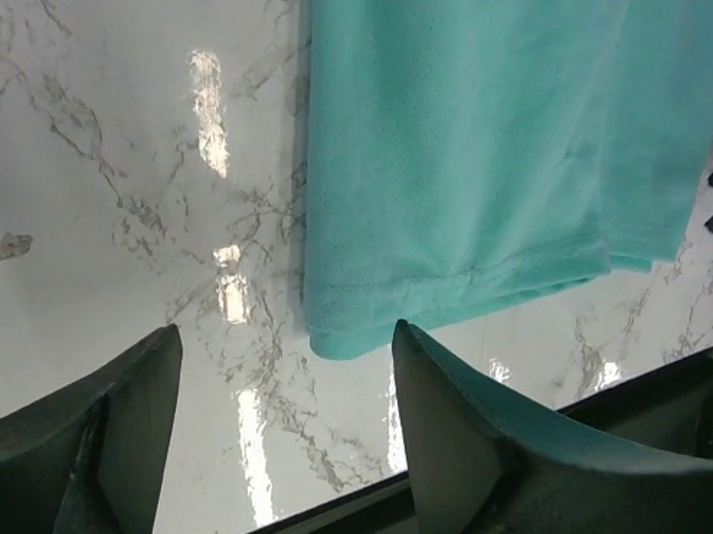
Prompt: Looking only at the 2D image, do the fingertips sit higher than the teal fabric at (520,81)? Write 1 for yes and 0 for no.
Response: 0

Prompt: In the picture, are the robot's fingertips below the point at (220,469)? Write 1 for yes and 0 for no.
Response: 0

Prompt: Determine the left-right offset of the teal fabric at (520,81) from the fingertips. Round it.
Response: right: 8 cm

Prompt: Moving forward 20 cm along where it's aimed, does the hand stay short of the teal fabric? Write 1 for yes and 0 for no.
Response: 0

